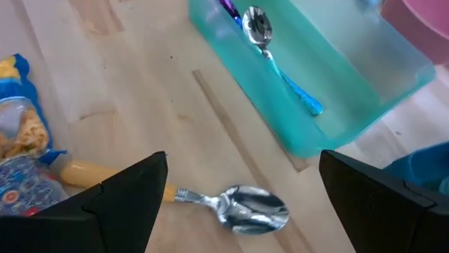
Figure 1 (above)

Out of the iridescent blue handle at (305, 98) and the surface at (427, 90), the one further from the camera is the surface at (427, 90).
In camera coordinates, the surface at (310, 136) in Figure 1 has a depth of 20.8 cm.
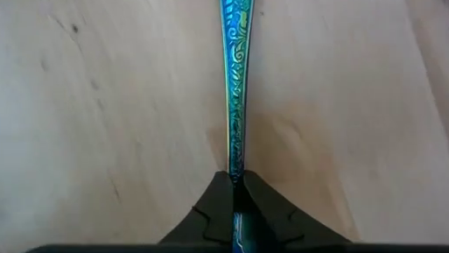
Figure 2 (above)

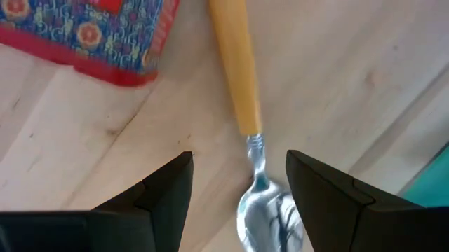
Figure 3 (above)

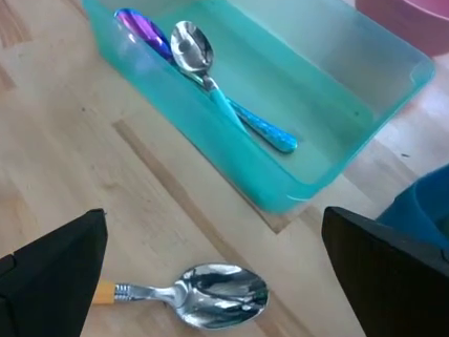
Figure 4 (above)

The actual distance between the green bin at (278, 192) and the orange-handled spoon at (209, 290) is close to 7.8 cm.
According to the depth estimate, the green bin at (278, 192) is 23.4 cm from the camera.
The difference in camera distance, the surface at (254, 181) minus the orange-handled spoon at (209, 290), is 3.3 cm.
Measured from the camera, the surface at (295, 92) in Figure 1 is 28.9 cm away.
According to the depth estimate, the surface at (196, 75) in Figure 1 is 27.3 cm from the camera.
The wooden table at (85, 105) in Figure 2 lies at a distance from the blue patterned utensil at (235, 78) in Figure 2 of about 5.8 cm.
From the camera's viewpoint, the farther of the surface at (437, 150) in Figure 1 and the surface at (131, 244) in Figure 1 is the surface at (437, 150) in Figure 1.
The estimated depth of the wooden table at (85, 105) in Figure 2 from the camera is 10.7 cm.
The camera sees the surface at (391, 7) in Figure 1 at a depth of 32.5 cm.
